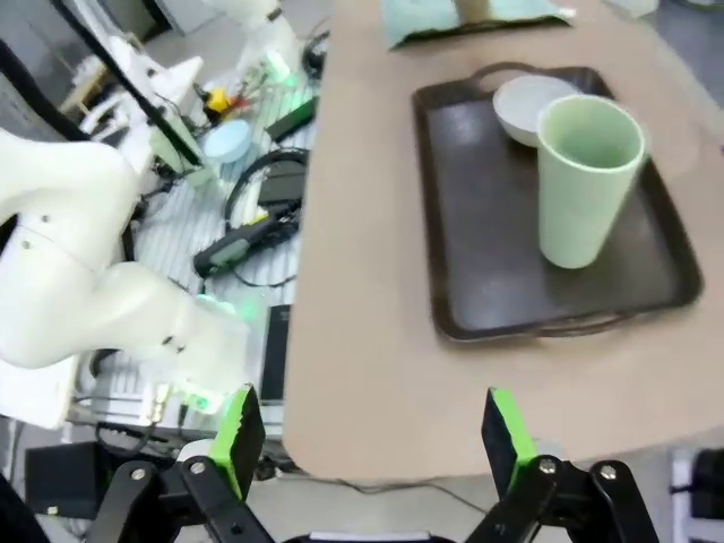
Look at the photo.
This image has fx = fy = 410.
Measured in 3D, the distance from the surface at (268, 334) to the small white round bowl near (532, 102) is 50 centimeters.
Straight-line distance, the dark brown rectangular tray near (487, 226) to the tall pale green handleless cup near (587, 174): 19 centimeters.
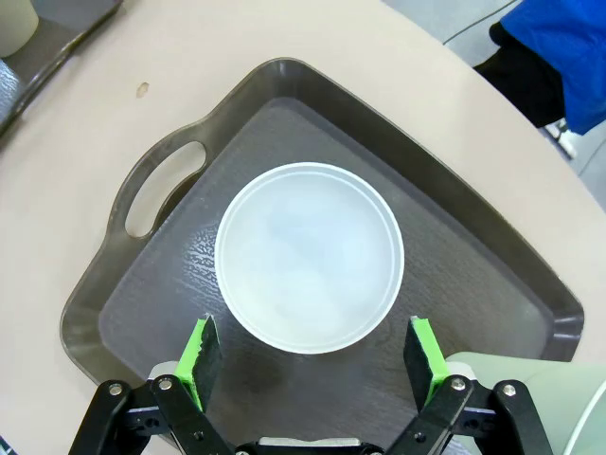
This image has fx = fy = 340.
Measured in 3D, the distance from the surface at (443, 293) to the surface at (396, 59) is 22 centimeters.
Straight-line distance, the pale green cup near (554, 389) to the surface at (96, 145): 35 centimeters.
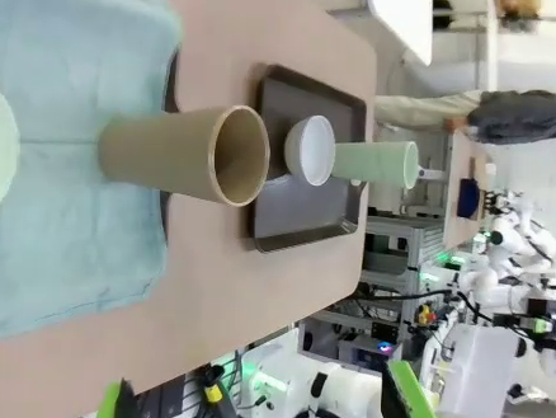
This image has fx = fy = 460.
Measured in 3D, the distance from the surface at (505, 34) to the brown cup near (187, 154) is 431 centimeters.
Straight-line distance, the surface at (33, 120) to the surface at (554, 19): 452 centimeters.
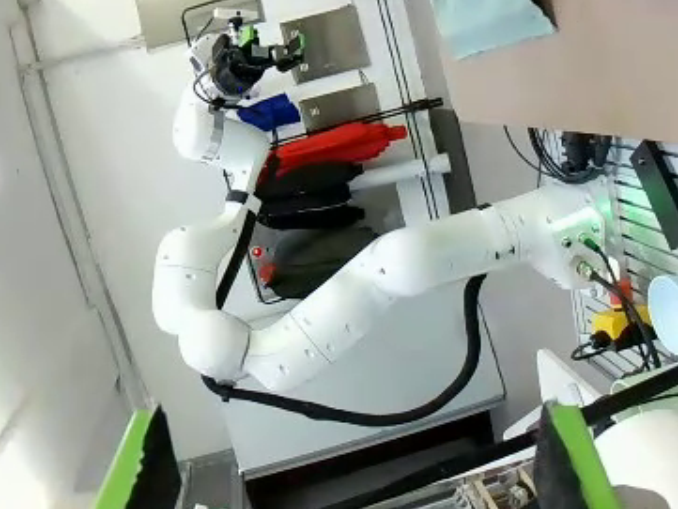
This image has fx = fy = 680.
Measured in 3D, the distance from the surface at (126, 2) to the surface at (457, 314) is 307 centimeters.
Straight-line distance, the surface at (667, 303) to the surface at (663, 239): 10 centimeters.
